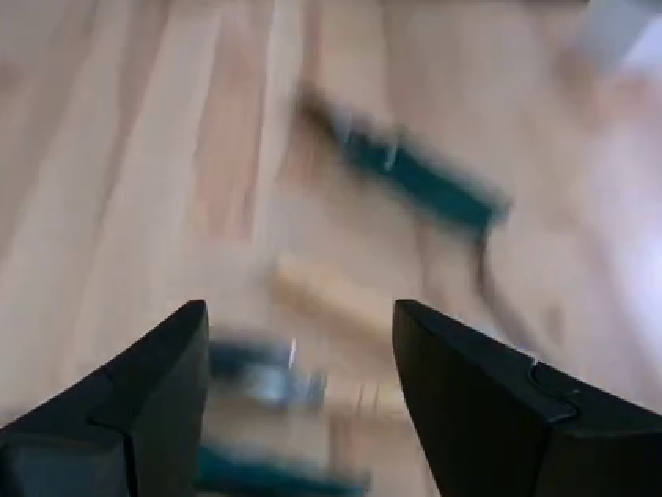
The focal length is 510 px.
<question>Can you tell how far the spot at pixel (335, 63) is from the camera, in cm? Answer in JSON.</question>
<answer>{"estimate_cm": 40.9}</answer>
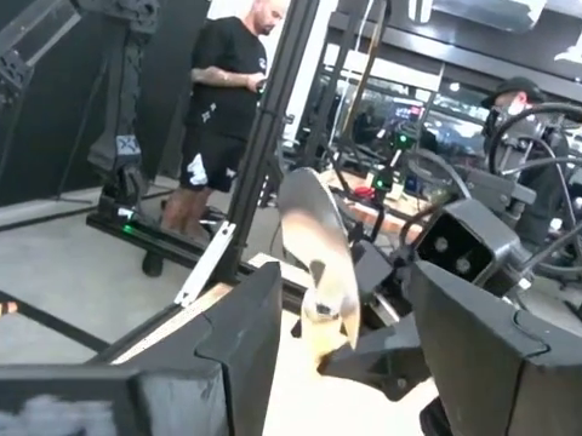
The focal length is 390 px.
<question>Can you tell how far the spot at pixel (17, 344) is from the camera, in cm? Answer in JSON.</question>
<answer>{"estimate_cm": 155.9}</answer>
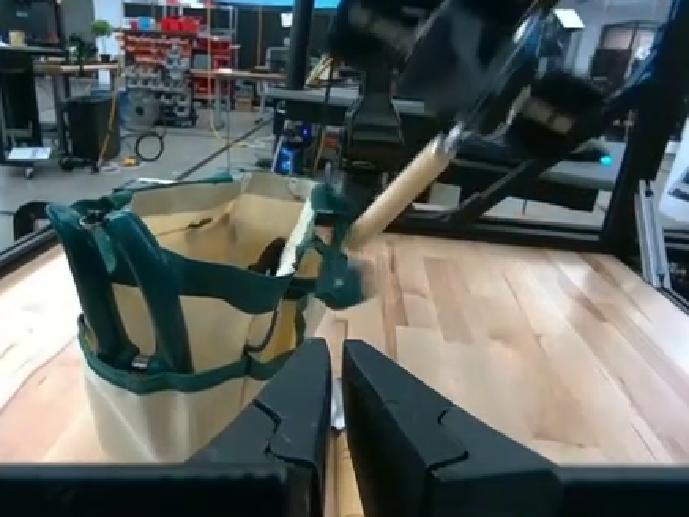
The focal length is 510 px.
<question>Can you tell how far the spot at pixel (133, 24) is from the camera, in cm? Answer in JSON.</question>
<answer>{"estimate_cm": 393.0}</answer>
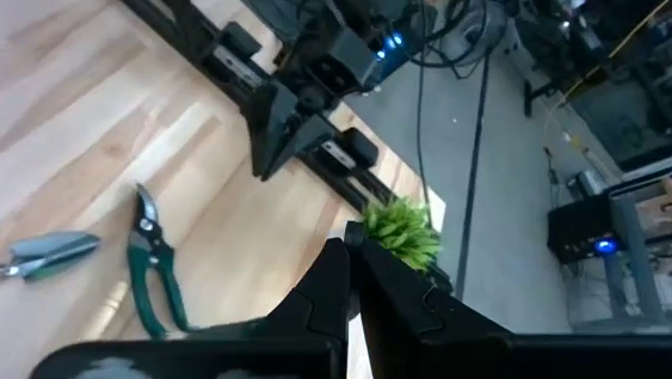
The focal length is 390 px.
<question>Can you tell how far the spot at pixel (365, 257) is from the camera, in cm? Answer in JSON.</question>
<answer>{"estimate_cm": 9.1}</answer>
